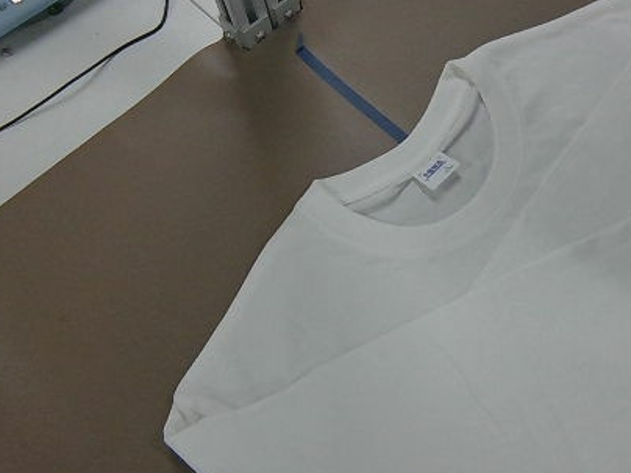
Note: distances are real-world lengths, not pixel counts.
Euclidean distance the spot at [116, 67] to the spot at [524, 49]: 16.8 inches.
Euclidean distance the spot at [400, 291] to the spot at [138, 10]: 18.9 inches.
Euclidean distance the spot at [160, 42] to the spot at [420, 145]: 14.1 inches.
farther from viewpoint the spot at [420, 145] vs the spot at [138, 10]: The spot at [138, 10].
